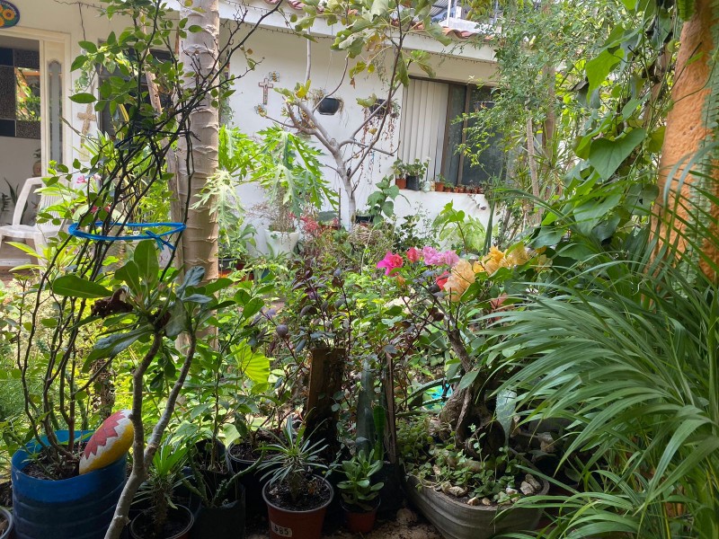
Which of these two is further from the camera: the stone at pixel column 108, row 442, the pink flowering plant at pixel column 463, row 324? pink flowering plant
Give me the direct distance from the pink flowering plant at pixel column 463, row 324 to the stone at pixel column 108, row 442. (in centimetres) 94.5
